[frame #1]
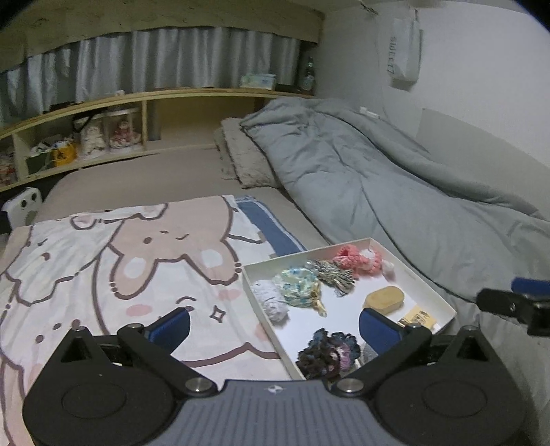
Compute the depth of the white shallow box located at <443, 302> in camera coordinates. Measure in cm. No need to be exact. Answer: Around 40 centimetres
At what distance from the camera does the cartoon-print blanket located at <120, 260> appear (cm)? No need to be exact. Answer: Around 48 centimetres
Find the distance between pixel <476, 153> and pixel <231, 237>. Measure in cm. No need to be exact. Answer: Around 90 centimetres
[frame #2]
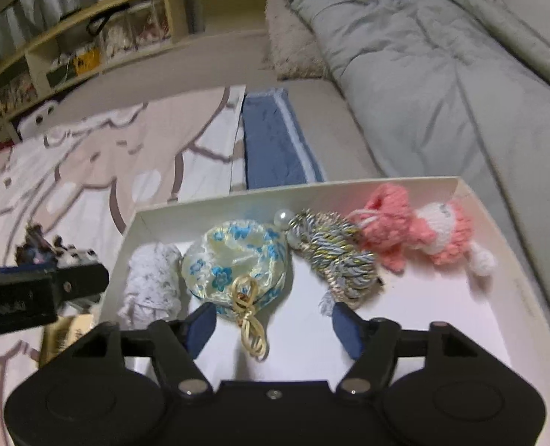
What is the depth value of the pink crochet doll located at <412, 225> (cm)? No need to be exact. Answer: Around 19 centimetres
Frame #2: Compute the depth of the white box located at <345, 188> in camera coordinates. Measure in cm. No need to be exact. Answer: Around 23 centimetres
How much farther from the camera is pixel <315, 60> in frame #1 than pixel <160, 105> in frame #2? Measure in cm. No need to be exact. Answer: 83 centimetres
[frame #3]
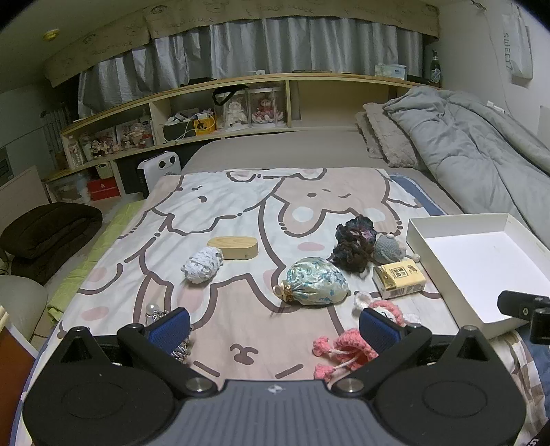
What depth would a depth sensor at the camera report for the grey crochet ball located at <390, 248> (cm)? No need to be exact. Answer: Around 40 centimetres
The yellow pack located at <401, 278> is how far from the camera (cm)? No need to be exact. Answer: Around 35 centimetres
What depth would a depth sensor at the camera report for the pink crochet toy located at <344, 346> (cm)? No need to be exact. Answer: Around 26 centimetres
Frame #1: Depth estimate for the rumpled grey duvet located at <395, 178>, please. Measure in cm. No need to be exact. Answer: Around 68 centimetres
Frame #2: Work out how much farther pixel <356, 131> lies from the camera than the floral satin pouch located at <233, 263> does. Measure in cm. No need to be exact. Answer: Around 20 centimetres
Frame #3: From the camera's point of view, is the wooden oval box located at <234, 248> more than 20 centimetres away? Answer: Yes
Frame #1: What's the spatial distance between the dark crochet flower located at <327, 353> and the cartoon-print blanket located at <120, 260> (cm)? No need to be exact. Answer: Around 45 centimetres
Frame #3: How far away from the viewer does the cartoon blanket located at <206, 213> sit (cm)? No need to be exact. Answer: Around 58 centimetres
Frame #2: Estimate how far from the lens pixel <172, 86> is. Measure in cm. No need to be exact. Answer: Around 60 centimetres
